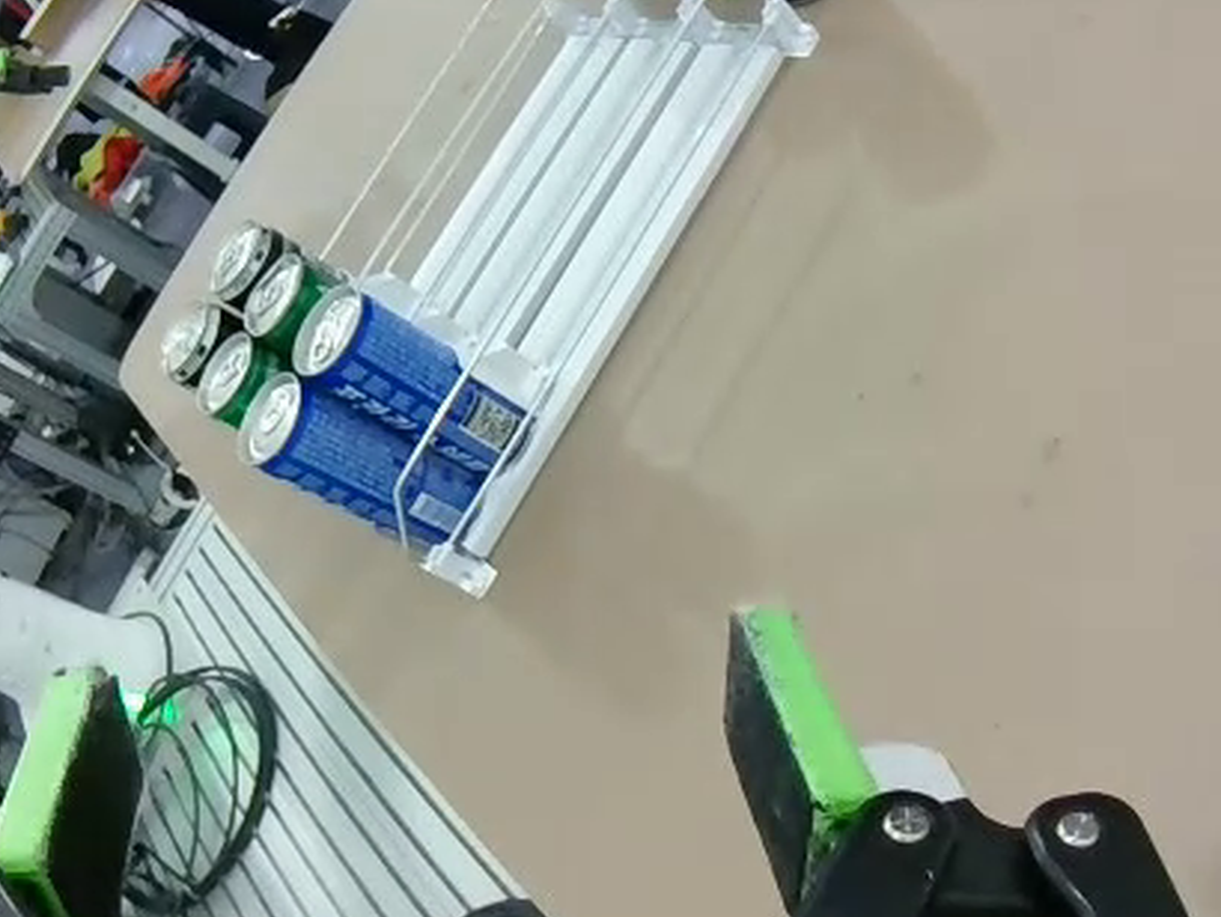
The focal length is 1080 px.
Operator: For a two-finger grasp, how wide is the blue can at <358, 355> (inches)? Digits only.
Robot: 2.0
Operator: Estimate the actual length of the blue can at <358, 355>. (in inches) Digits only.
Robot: 5.1
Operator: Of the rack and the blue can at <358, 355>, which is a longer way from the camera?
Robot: rack
